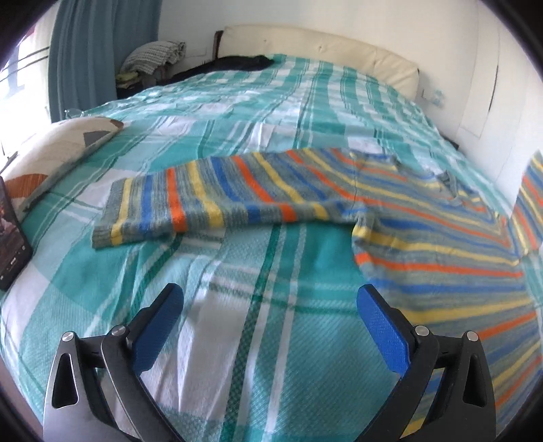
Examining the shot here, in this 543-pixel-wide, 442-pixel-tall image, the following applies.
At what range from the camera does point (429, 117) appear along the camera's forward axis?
127.8cm

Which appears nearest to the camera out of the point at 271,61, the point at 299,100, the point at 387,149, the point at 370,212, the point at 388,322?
the point at 388,322

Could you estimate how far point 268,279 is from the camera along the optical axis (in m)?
0.136

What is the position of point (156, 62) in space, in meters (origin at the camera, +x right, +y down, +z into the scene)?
(-1.032, -1.459, 1.259)

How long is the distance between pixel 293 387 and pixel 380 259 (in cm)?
12.1

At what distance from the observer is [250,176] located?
216 mm

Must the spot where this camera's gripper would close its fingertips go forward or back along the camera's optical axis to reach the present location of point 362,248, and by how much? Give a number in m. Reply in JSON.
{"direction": "forward", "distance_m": 0.031}

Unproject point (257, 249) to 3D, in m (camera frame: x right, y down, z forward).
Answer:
(-0.009, 0.019, 0.154)

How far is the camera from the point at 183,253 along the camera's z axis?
0.140 meters

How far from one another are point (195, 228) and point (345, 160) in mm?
231

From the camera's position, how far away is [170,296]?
88 millimetres

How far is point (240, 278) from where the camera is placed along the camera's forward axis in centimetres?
13.4

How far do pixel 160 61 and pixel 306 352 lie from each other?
86.12 inches

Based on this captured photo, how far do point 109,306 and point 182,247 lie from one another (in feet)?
0.231

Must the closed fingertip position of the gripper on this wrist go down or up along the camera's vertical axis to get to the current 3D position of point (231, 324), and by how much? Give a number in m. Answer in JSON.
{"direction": "down", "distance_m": 0.024}

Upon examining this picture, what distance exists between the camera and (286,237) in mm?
164

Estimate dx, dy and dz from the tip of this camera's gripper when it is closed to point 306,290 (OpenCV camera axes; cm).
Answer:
(2.5, 1.1, 0.3)

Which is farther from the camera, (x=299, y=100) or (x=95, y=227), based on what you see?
(x=299, y=100)

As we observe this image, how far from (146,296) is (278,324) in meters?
0.084

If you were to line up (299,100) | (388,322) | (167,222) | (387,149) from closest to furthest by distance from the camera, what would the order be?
(388,322) < (167,222) < (387,149) < (299,100)

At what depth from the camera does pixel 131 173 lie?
0.215m

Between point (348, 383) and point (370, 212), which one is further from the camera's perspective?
point (370, 212)

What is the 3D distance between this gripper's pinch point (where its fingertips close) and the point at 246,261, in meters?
0.022

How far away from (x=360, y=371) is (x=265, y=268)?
0.094 m

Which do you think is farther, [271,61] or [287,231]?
[271,61]

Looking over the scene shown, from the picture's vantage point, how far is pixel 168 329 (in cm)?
8.0

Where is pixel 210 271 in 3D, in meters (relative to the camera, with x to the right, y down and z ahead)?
(-0.040, 0.032, 0.132)
